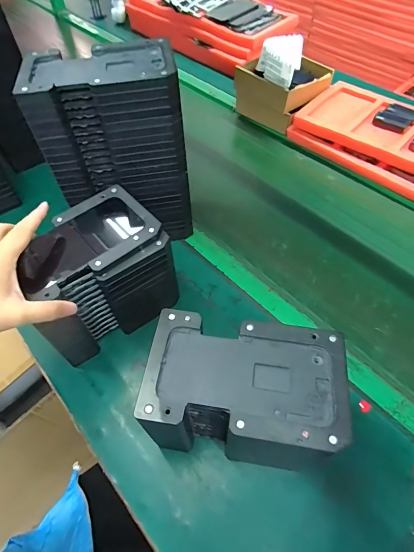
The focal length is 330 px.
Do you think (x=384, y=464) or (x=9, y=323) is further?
(x=384, y=464)

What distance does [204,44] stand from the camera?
1008mm

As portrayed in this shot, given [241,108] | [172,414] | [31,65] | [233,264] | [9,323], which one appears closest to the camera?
[172,414]

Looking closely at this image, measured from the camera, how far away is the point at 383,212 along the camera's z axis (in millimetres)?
624

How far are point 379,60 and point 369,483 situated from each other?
1.950 m

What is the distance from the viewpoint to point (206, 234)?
2.056 feet

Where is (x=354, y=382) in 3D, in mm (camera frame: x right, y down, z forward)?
(206, 149, 465)

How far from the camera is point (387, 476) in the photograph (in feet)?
1.324

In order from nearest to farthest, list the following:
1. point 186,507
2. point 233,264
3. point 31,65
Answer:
1. point 186,507
2. point 31,65
3. point 233,264

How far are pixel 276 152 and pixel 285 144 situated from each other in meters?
0.032

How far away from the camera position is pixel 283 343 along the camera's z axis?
33.5 cm

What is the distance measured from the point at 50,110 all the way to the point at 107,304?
0.819ft

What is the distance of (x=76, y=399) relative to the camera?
1.503 feet

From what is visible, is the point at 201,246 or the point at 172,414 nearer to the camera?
the point at 172,414

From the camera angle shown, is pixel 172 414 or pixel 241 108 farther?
pixel 241 108

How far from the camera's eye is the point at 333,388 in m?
0.309

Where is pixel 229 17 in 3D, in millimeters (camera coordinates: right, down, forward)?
(66, -744, 959)

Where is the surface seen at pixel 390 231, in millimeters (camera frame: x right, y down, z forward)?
(333, -81, 605)

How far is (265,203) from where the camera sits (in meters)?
0.695

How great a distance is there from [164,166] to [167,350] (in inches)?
10.96

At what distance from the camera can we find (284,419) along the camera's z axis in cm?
29.5

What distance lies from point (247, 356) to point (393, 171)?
56.8cm

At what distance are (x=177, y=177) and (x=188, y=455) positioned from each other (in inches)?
15.16
